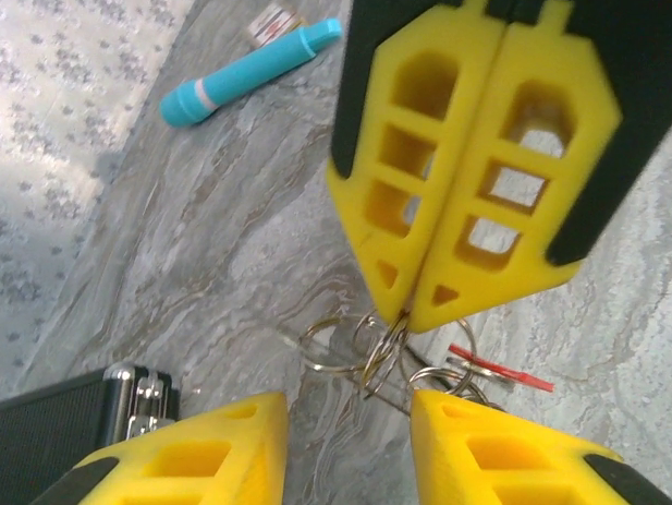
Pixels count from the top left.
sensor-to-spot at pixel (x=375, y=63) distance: 0.073 m
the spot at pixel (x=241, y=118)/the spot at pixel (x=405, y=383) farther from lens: the spot at pixel (x=241, y=118)
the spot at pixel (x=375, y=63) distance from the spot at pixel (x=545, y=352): 0.208 m
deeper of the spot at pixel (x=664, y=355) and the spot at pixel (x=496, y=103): the spot at pixel (x=664, y=355)
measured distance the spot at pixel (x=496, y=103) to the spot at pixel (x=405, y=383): 0.220 m
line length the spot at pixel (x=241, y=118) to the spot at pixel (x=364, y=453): 0.376 m
